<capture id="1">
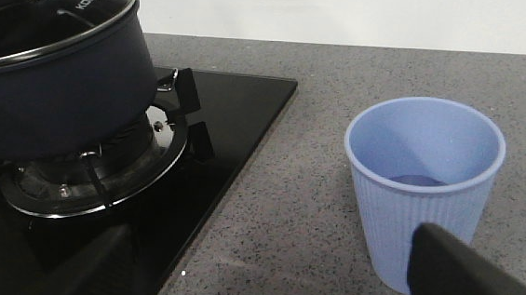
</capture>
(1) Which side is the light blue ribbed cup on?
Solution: right
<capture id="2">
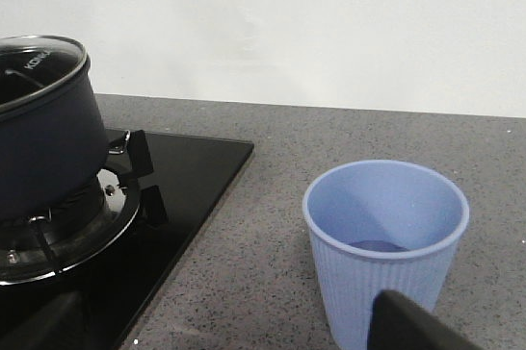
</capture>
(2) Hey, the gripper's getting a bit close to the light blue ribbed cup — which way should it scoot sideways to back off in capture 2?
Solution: left
